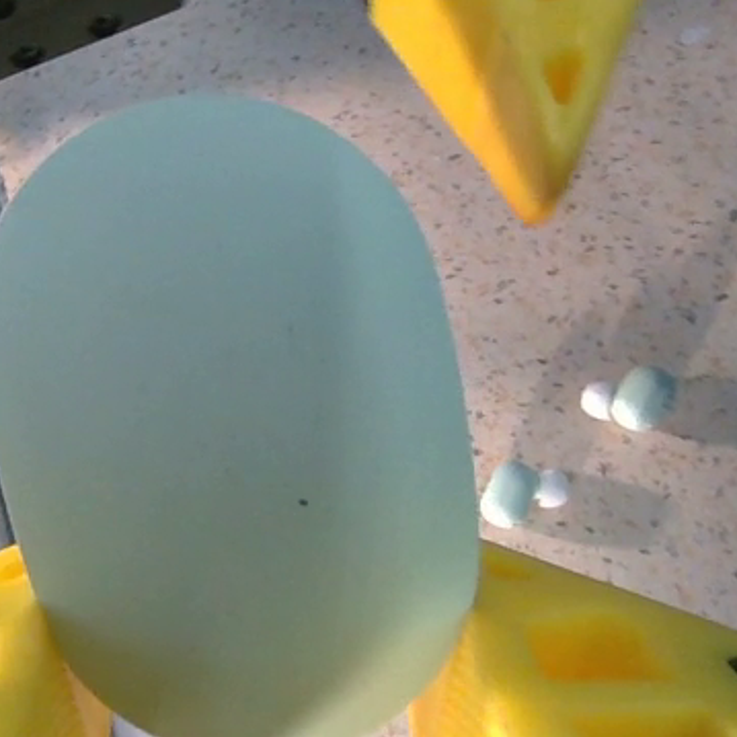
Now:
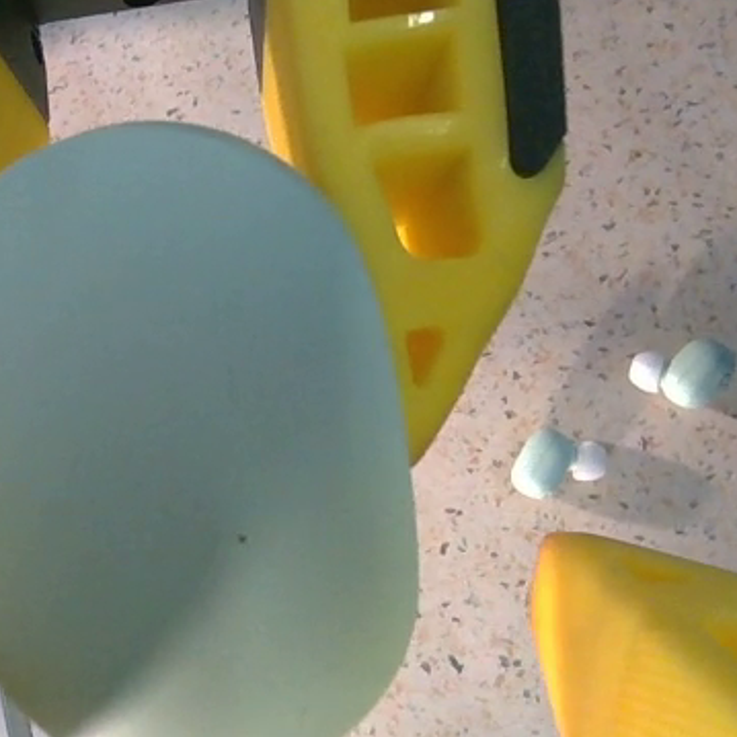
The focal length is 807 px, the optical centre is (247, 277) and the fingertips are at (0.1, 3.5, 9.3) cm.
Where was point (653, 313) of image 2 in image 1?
[600, 348]
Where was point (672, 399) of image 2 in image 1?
[623, 424]
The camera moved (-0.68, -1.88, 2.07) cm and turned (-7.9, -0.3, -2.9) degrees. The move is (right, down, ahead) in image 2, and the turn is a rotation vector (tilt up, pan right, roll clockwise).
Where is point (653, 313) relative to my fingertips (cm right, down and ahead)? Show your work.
In image 1: (600, 348)
Lens distortion: small
Without the rotation = (600, 348) rotated by (7.9, 0.3, 2.9) degrees = (602, 254)
Disparity in y = 254 - 313 = -59 px
Pixels from centre = 254 - 277 = -23 px
Depth = (focal length * move down - pixels from centre * move ahead) / disparity = (807 * (-1.88) - (-23) * 2.07) / (-59) = (-1517.16 - (-47.61)) / (-59) = -1469.55 / (-59) = 24.9 cm
Right of the camera ~ 12.7 cm
Down from the camera ~ 1.1 cm
Offset = (right, down, depth) - fingertips = (12.7, 1.1, 24.9) - (0.1, 3.5, 9.3) = (12.6, -2.4, 15.6) cm
Would the fingertips close on that exact spot? no
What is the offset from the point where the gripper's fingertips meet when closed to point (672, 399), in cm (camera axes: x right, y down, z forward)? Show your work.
In image 1: (623, 424)
Lens distortion: small
Without the rotation = (623, 424) rotated by (7.9, 0.3, 2.9) degrees = (617, 330)
Disparity in y = 330 - 399 = -69 px
Pixels from centre = 330 - 277 = 53 px
Depth = (focal length * move down - pixels from centre * move ahead) / disparity = (807 * (-1.88) - 53 * 2.07) / (-69) = (-1517.16 - 109.71) / (-69) = -1626.87 / (-69) = 23.6 cm
Right of the camera ~ 12.6 cm
Down from the camera ~ 3.6 cm
Offset = (right, down, depth) - fingertips = (12.6, 3.6, 23.6) - (0.1, 3.5, 9.3) = (12.5, 0.1, 14.3) cm
Would the fingertips close on that exact spot? no
